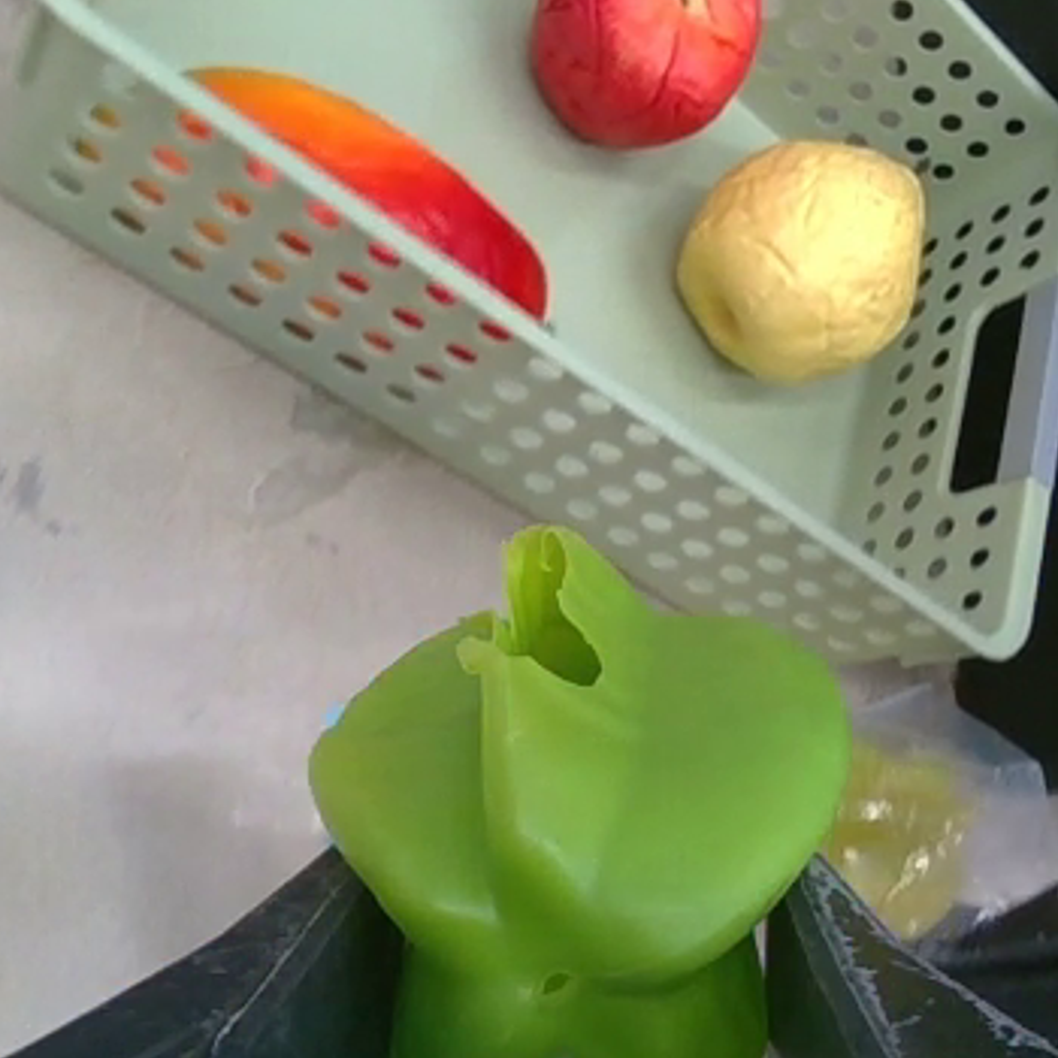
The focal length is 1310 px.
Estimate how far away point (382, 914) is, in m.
0.13
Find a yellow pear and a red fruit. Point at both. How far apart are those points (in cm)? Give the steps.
Yellow pear: pixel (808, 231), depth ≈ 38.1 cm
Red fruit: pixel (648, 4), depth ≈ 36.1 cm
Gap in the image plane ≈ 7.4 cm
Depth gap = 38.1 − 36.1 = 2.0 cm
Straight-line distance = √(gap in the image plane² + depth gap²) = √(7.4² + 2.0²) = 7.7 cm
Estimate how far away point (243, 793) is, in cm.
31.1
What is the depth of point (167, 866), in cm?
29.7
